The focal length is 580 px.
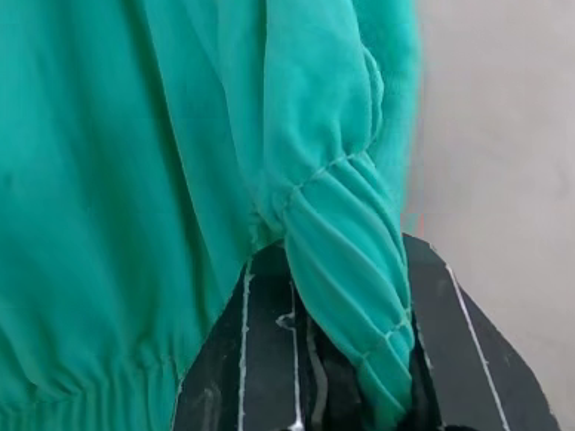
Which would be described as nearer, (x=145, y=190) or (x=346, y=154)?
(x=346, y=154)

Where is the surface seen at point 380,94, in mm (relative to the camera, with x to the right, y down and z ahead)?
(13, -17, 83)

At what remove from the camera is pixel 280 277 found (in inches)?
2.80

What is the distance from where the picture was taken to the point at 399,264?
68 mm

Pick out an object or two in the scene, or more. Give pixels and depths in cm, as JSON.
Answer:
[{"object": "gathered waistband", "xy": [347, 265], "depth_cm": 6.6}]

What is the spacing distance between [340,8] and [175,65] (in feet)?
0.13

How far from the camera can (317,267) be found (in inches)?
2.61

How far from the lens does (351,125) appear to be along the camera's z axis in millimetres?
78

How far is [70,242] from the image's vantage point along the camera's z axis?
0.345 ft

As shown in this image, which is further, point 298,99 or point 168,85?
point 168,85

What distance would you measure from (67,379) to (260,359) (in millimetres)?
57

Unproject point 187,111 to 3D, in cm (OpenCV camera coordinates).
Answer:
(-1.9, -1.9, 10.8)

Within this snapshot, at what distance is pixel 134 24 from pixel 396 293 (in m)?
0.08

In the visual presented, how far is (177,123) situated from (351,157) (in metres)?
0.04

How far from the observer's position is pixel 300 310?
6.7cm

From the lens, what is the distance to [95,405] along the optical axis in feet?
0.34

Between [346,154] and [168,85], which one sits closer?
[346,154]

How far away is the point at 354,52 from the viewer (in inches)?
3.18
